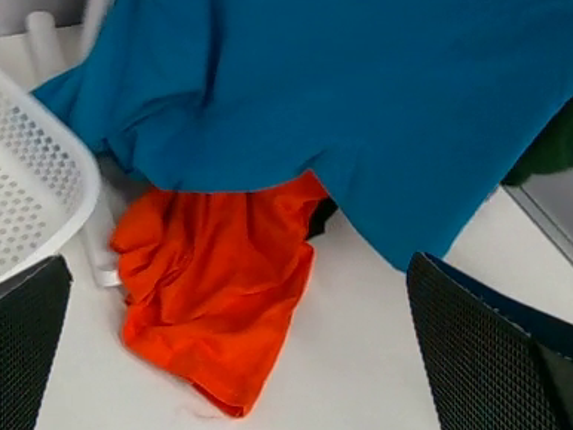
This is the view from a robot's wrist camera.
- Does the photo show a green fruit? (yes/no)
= no
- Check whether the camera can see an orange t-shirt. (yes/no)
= yes
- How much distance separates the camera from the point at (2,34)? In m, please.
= 0.664
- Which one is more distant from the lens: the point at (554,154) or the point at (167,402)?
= point at (554,154)
